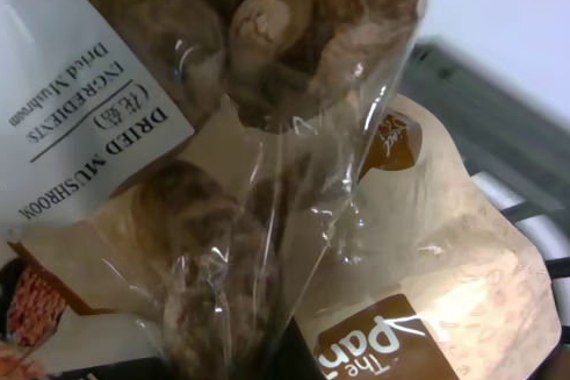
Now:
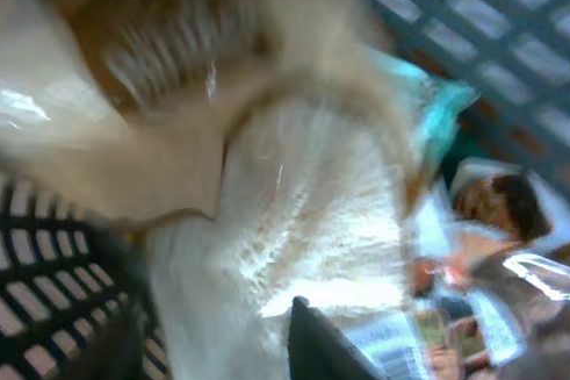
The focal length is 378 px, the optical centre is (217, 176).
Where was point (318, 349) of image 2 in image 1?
on the gripper
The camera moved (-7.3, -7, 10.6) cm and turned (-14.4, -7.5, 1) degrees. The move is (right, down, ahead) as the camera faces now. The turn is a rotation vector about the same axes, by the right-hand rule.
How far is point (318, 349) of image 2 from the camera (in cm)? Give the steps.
Match in image 1: it moves with the camera, so can't triangulate
Depth: about 6.6 cm
